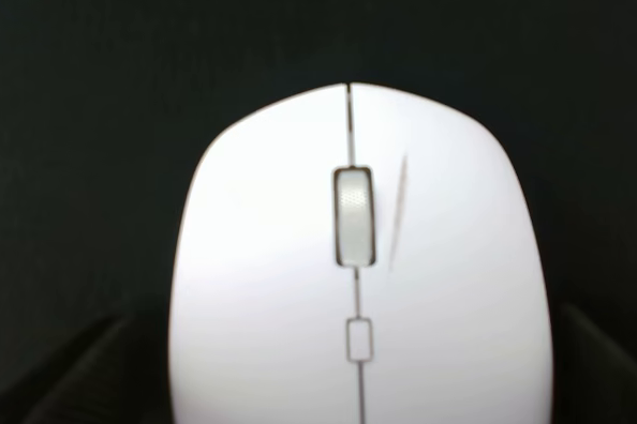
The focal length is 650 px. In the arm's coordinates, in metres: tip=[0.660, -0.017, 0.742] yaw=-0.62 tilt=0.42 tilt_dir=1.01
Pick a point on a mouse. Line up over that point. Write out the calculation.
Mouse: at (358, 282)
Where the gripper would land: (340, 336)
Gap right in the image: about 0.002 m
Gap up in the image: about 0.013 m
Image right, in the arm's axes = (cos(yaw), sin(yaw)) = (cos(-0.62), sin(-0.62)) = (0.814, -0.581)
Image up, in the arm's axes = (-sin(yaw), cos(yaw)) = (0.581, 0.814)
Move = gap right * image right + gap up * image up = 0.002 * (0.814, -0.581) + 0.013 * (0.581, 0.814) = (0.009, 0.009) m
Target = tip + move = (0.660, -0.017) + (0.009, 0.009) = (0.669, -0.008) m
Length of the move = sqrt(0.009^2 + 0.009^2) = 0.013 m
Already lined up (within 0.02 m)? 0.013 < 0.02, so yes
